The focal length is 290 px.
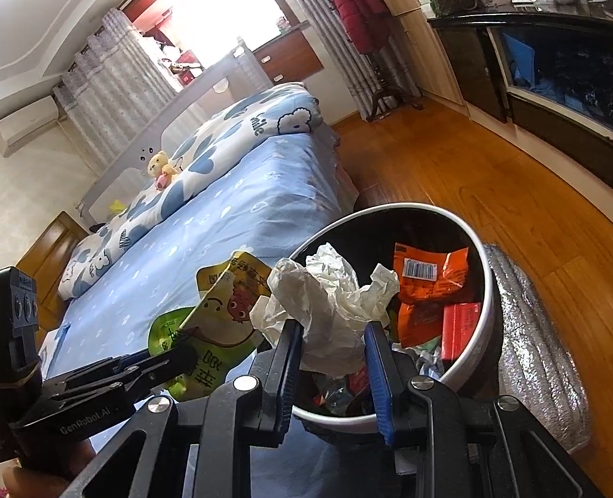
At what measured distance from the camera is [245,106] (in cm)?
124.1

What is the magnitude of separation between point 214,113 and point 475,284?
1.711 metres

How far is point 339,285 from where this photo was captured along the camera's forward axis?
5.19 inches

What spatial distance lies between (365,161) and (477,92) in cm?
76.8

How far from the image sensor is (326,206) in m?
0.662

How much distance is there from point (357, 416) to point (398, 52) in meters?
2.291

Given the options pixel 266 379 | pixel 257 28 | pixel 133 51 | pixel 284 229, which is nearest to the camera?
pixel 266 379

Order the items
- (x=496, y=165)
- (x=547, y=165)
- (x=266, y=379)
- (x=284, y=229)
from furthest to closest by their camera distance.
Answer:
1. (x=496, y=165)
2. (x=547, y=165)
3. (x=284, y=229)
4. (x=266, y=379)

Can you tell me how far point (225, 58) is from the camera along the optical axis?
1.323m

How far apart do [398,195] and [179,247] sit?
3.061 feet

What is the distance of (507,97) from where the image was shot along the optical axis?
83.5 cm

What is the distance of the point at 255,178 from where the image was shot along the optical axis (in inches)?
27.54

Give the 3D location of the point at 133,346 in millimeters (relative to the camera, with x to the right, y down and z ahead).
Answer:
(-373, 203, 517)

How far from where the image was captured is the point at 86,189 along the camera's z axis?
6.997 ft

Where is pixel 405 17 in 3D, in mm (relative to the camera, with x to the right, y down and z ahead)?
(549, -1379, 1245)

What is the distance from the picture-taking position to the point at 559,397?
0.926 ft

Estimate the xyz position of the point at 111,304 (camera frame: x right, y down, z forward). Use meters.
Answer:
(-0.709, 0.192, 0.869)

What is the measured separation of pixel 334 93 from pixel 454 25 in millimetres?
1398

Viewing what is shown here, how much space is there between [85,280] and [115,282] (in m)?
0.650

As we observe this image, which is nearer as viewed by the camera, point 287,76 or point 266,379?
point 266,379

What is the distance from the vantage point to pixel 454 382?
0.132 metres

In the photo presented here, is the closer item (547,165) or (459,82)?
(547,165)
